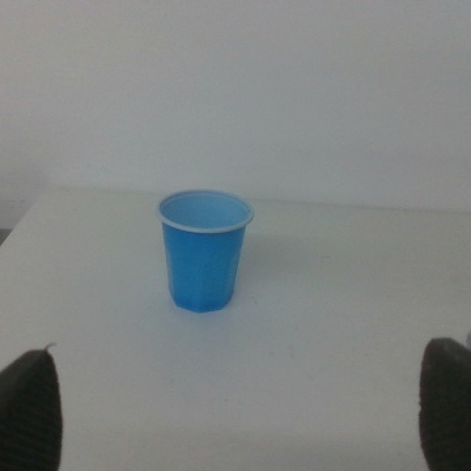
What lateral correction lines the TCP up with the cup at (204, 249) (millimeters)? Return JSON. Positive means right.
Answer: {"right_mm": -15}
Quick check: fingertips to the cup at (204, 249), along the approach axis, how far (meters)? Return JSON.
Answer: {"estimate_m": 0.289}
